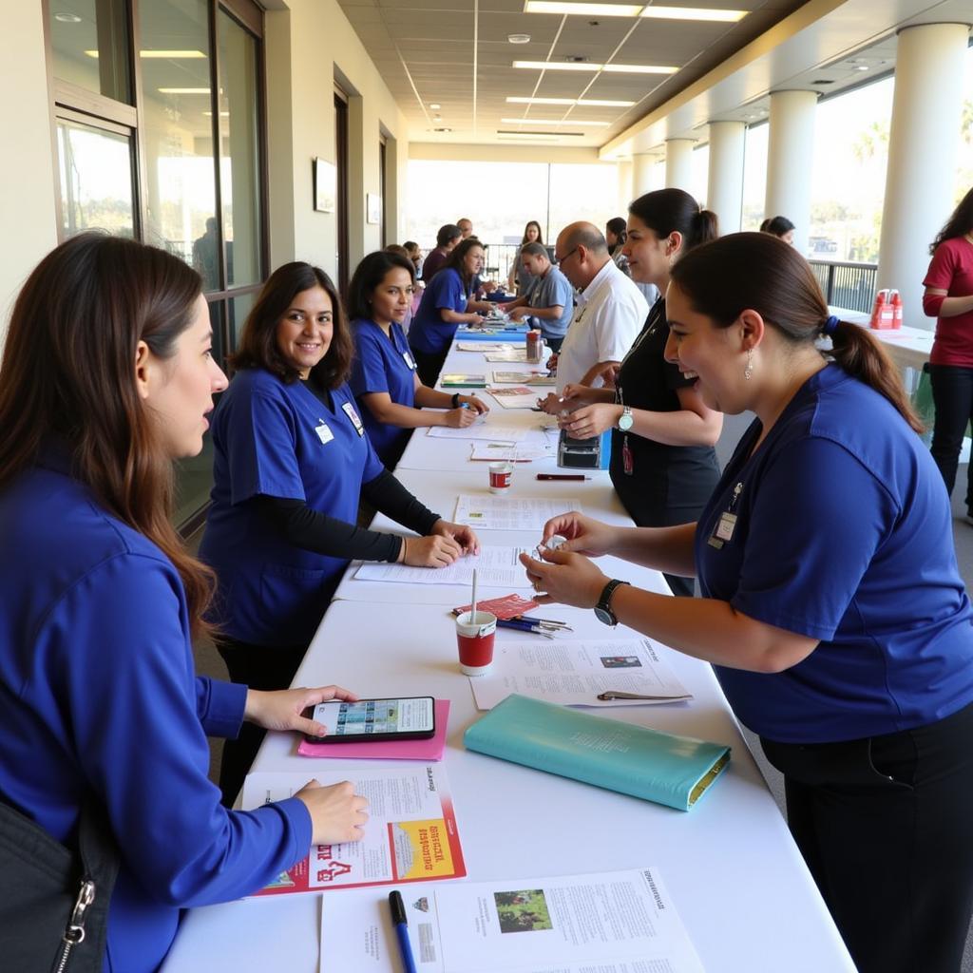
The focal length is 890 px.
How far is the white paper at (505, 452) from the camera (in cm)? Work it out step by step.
Edge pixels: (470, 451), (551, 452)
Physical span ≈ 27.5 cm
Span in the image = √((551 − 470)² + (452 − 451)²) = 81 px
Distance from the camera = focal length × physical span ÷ span in the image = 890 × 27.5 ÷ 81 = 302.2 cm
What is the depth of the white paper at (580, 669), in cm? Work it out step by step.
Edge pixels: (470, 680), (676, 675)
Physical span ≈ 33.9 cm
Span in the image = √((676 − 470)² + (680 − 675)²) = 206 px
Distance from the camera = focal length × physical span ÷ span in the image = 890 × 33.9 ÷ 206 = 146.5 cm
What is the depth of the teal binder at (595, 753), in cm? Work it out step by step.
Edge pixels: (472, 723), (712, 783)
Physical span ≈ 33.6 cm
Span in the image = √((712 − 472)² + (783 − 723)²) = 247 px
Distance from the camera = focal length × physical span ÷ span in the image = 890 × 33.6 ÷ 247 = 121.1 cm
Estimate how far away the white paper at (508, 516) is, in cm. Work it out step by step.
Edge pixels: (455, 506), (578, 509)
Physical span ≈ 32.7 cm
Span in the image = √((578 − 455)² + (509 − 506)²) = 123 px
Distance from the camera = focal length × physical span ÷ span in the image = 890 × 32.7 ÷ 123 = 236.6 cm
